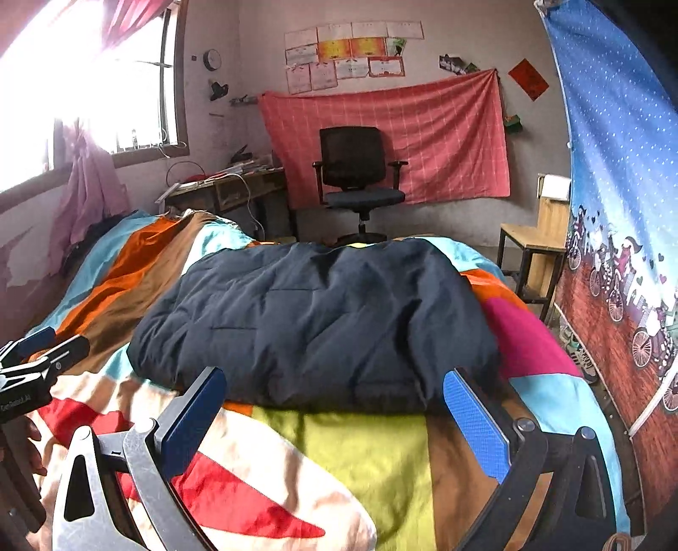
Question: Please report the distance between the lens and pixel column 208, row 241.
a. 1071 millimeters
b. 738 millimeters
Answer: b

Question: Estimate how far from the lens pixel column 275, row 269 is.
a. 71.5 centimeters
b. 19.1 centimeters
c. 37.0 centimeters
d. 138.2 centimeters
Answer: c

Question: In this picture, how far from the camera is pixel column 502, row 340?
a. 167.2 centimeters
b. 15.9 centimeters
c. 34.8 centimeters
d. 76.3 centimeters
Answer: c

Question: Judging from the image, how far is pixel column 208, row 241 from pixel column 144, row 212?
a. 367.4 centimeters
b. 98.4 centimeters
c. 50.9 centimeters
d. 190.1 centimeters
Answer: c

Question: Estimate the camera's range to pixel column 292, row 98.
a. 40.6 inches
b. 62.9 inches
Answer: b

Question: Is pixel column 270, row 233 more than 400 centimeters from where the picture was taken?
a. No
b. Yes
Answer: a

